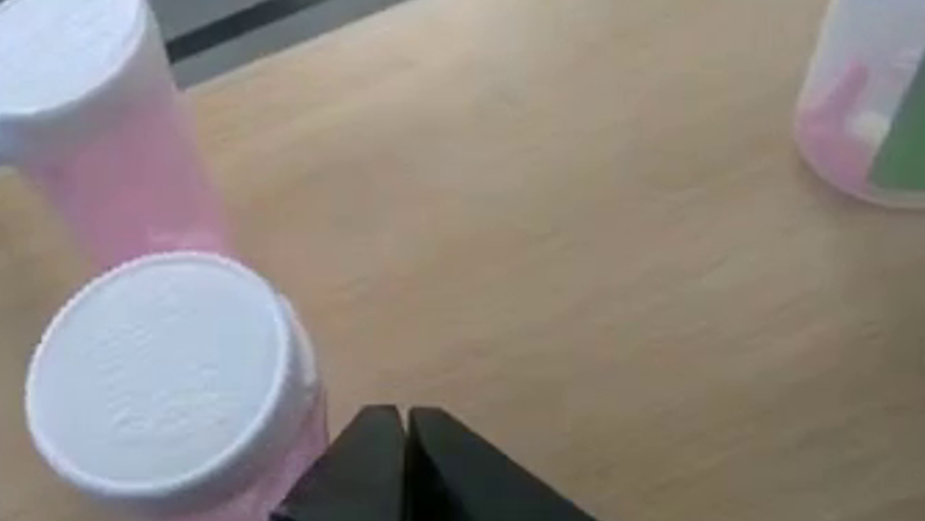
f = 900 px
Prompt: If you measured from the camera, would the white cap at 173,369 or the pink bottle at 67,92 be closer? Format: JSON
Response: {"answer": "white cap"}

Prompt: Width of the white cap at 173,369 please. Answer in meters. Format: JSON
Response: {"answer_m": 0.026}

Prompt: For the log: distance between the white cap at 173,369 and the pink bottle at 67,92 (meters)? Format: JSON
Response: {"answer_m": 0.042}

